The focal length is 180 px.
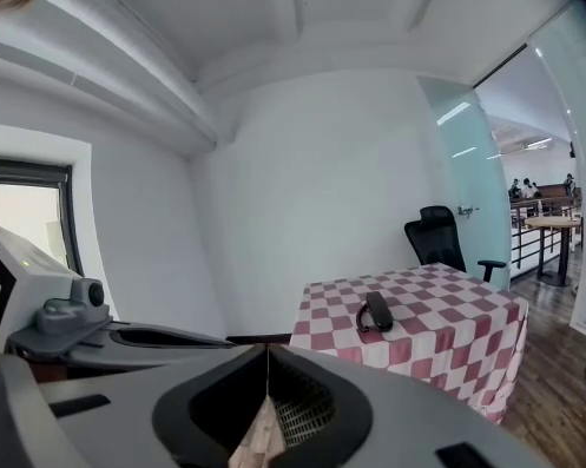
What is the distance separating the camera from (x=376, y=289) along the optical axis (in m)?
0.75

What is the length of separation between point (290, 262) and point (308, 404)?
1496 millimetres

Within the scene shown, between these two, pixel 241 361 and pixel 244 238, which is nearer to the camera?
pixel 241 361

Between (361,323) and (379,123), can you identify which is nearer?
(361,323)

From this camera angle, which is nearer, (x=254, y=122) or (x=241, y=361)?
(x=241, y=361)

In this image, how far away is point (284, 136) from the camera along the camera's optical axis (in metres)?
1.49

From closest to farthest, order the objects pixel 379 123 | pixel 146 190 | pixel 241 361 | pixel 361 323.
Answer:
pixel 241 361 → pixel 361 323 → pixel 146 190 → pixel 379 123

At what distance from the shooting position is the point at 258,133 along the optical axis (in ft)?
4.92

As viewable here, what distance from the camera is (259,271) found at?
1561mm

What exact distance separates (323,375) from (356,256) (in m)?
1.55

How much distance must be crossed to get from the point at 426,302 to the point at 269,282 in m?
1.25

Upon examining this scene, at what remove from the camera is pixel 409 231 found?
135.7 centimetres

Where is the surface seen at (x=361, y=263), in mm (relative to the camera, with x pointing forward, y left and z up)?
(1503, -594, -245)

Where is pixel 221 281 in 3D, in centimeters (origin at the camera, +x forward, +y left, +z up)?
(158.8, 69.2, -45.3)

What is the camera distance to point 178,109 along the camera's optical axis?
3.157 ft

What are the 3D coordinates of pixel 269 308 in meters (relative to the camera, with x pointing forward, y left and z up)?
(1.572, 0.212, -0.699)

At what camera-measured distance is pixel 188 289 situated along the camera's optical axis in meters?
1.19

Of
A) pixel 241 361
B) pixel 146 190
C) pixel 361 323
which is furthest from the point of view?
pixel 146 190

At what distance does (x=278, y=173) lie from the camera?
4.957ft

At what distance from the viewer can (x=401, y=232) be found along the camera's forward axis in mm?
1473

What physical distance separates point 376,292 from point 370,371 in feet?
1.98

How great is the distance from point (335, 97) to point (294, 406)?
1.96 metres

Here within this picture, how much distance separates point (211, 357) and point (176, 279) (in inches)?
51.77
